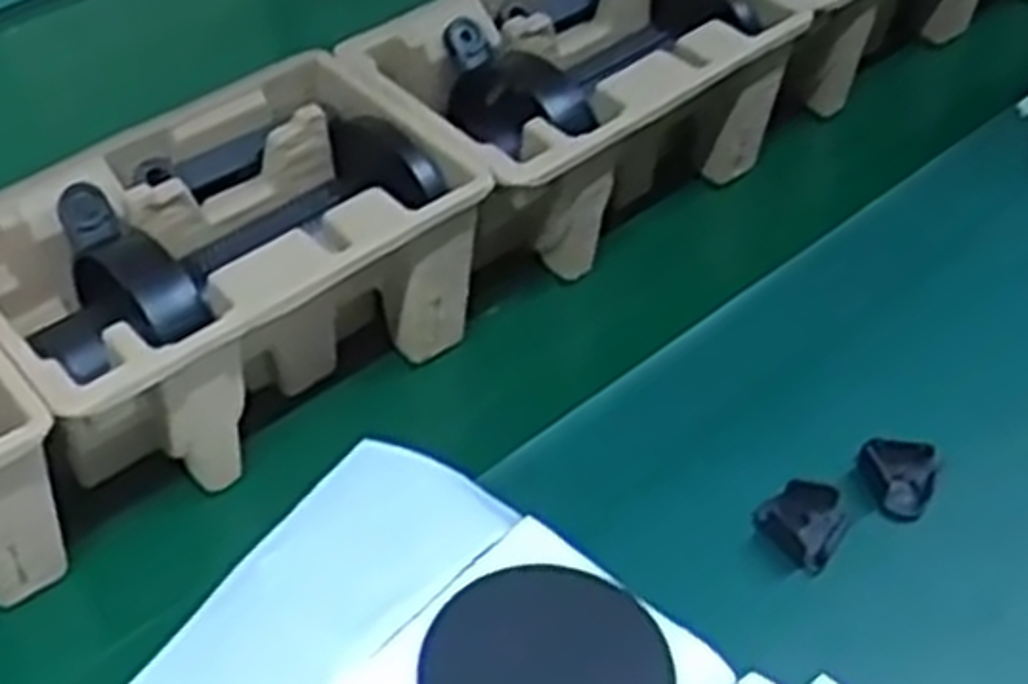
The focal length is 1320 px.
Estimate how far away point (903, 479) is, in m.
0.607
